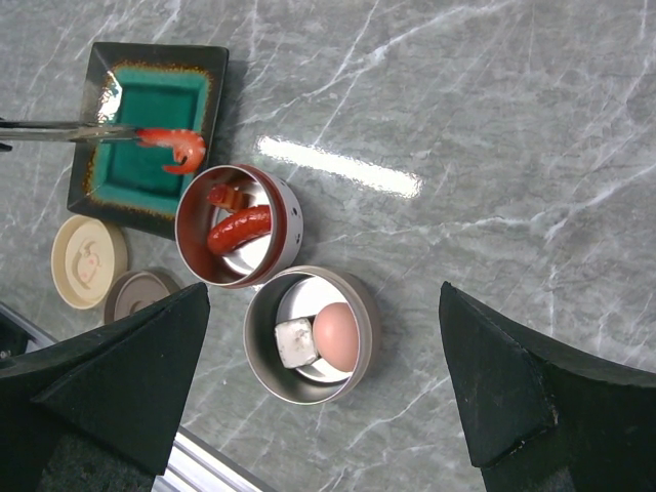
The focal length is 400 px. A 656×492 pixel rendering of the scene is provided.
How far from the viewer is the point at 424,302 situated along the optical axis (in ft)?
1.140

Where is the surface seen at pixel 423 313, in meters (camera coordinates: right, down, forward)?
(0.076, 0.060, 0.348)

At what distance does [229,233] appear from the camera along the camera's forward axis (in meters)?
0.388

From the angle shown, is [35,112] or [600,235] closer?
[600,235]

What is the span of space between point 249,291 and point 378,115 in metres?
0.216

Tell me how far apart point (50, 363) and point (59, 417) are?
0.036 feet

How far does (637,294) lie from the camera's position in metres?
0.289

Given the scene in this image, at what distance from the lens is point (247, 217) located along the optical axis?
1.235 ft

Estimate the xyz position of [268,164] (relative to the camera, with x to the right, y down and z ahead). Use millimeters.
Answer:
(-69, -81, 413)

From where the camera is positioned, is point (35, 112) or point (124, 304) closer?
point (124, 304)

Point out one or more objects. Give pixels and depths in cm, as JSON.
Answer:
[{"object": "pale pink egg", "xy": [337, 336], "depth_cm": 32.8}, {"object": "white cube", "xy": [294, 341], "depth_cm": 35.8}, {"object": "grey tin", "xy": [257, 354], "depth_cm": 35.9}, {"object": "red-orange shrimp", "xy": [176, 147], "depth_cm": 43.5}, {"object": "sausage", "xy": [238, 229], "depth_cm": 38.3}, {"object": "red-lined tin", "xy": [288, 219], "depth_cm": 35.9}]

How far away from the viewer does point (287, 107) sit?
405 millimetres

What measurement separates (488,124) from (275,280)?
0.728ft

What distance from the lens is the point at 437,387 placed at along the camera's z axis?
1.122 ft

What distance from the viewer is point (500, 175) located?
0.326m

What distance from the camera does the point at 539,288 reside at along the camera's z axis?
0.313 meters

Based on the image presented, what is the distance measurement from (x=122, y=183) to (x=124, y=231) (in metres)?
0.057
